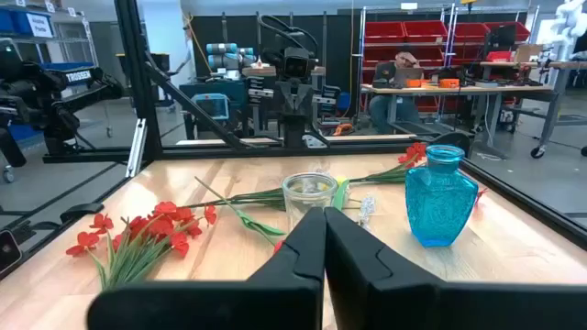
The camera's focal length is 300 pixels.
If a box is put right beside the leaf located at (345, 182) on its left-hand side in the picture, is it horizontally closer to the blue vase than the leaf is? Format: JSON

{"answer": "no"}

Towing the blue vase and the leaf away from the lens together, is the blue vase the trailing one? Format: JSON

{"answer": "yes"}

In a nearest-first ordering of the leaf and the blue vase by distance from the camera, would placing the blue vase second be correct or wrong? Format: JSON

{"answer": "wrong"}

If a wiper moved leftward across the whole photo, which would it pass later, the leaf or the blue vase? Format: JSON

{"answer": "the leaf"}

